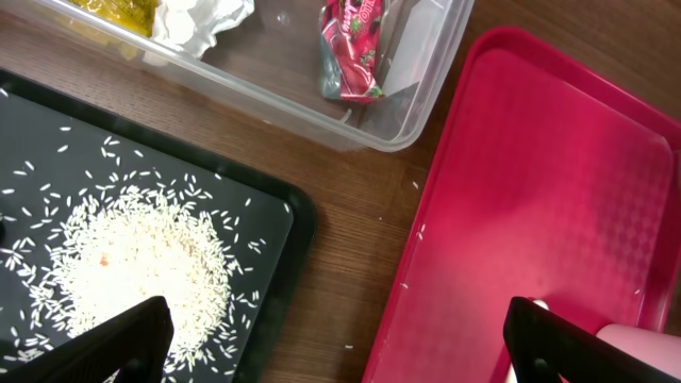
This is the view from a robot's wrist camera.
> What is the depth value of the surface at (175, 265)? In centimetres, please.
23.9
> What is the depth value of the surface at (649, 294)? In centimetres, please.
35.6
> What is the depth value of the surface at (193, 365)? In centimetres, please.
24.1
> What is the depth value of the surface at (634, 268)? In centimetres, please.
35.5
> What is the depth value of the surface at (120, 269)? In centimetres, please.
22.9
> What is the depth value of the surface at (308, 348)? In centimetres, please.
26.7
